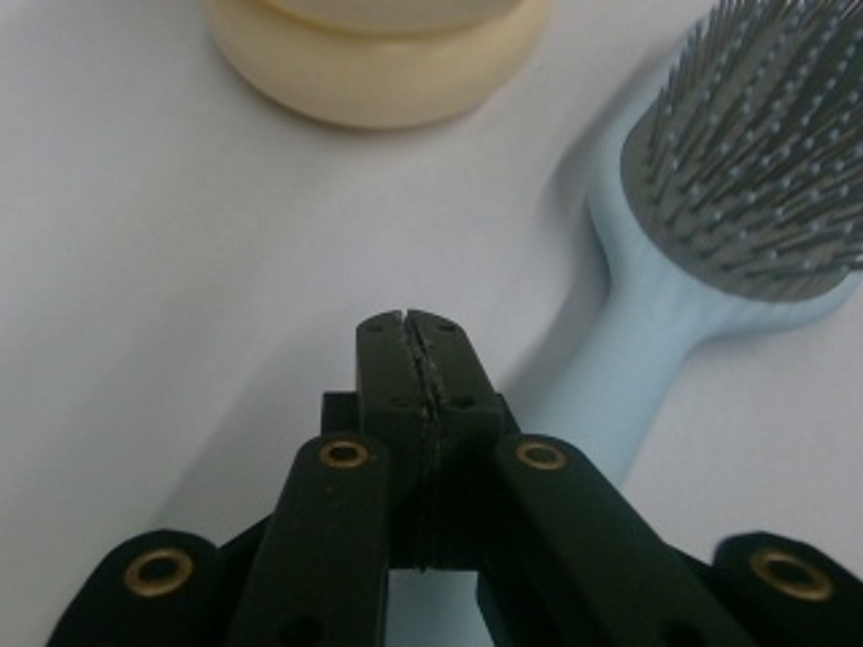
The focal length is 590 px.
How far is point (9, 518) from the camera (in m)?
0.13
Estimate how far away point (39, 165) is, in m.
0.16
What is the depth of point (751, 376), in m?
0.15
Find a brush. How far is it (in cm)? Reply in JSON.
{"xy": [756, 187], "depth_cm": 13.9}
